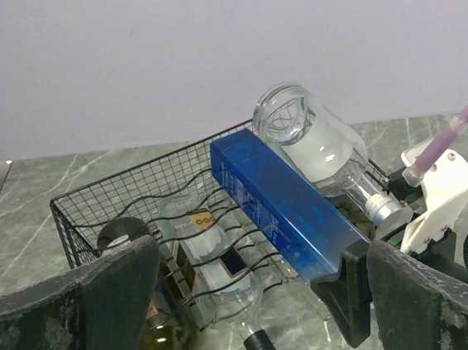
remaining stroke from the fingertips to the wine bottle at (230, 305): 91 mm
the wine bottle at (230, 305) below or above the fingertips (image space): below
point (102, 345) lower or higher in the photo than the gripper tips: lower
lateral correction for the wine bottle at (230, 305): 51 mm to the left
